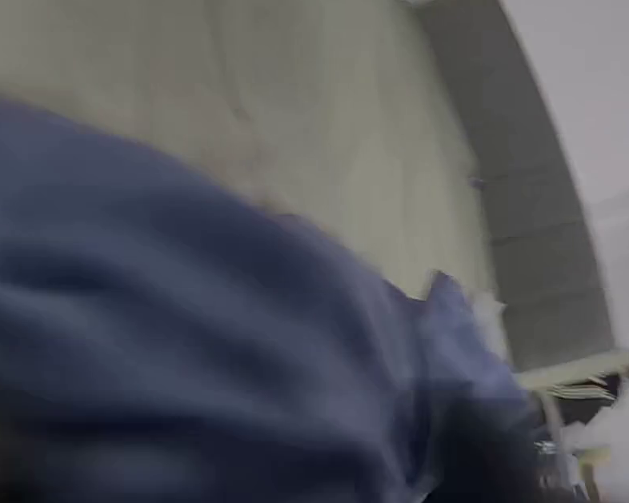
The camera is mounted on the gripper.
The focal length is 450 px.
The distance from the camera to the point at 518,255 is 1.047 m.
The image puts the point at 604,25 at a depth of 1.540 m.
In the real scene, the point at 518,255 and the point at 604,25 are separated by 1.326 m, point to point.
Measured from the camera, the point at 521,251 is 1.047 m away.
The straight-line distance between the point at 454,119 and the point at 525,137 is 0.198 m.
